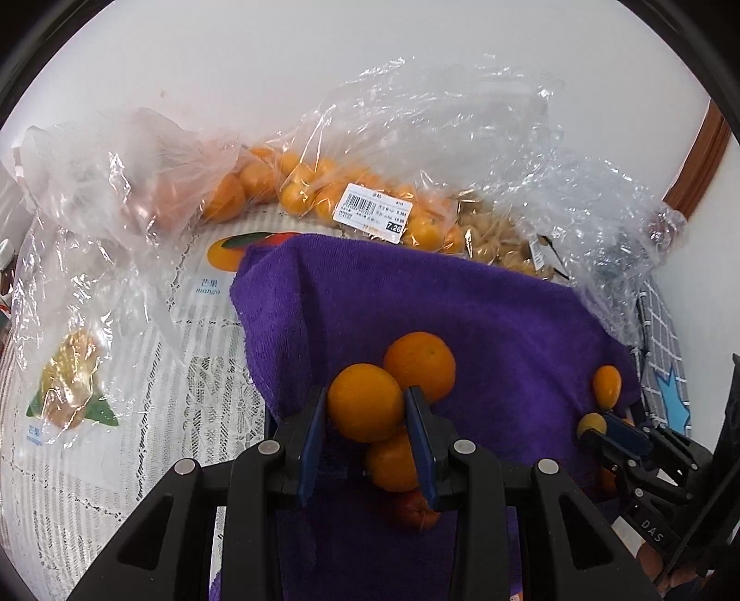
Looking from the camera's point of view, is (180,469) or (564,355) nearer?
(180,469)

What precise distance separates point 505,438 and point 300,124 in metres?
0.291

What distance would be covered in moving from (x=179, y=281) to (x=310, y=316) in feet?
0.322

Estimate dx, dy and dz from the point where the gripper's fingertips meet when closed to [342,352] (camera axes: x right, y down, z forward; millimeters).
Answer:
(-12, -17, 30)

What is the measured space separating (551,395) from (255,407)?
21.0 cm

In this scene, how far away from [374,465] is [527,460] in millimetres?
113

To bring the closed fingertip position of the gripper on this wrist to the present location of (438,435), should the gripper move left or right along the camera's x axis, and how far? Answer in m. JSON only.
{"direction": "right", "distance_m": 0.023}

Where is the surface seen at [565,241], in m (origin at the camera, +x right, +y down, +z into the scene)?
(0.203, -0.080, 0.228)

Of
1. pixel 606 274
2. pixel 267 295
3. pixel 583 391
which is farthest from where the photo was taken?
pixel 606 274

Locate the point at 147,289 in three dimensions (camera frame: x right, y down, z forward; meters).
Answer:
(-0.135, -0.019, 0.139)

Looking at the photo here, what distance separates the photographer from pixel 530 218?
23.1 centimetres

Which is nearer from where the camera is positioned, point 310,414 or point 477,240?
point 310,414

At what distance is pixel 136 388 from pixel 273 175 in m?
0.197

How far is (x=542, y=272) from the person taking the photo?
242mm

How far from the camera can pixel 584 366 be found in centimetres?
21.2

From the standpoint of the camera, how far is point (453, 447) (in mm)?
75

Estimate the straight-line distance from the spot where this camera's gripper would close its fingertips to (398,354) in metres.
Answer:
0.027

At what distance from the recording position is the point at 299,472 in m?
0.069

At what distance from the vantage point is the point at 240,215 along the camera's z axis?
0.215m

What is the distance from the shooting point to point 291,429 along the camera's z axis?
87 mm

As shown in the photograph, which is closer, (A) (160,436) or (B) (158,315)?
(A) (160,436)

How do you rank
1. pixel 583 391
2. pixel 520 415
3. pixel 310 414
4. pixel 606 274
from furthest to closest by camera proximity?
pixel 606 274
pixel 583 391
pixel 520 415
pixel 310 414

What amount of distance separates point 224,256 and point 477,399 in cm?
19.7

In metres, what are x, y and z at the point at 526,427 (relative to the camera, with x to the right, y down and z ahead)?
(0.111, 0.074, 0.163)

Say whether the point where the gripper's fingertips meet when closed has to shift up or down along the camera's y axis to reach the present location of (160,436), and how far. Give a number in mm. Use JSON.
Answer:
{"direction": "down", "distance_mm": 25}

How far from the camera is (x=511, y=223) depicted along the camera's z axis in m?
0.236

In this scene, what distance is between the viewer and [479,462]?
0.067 m
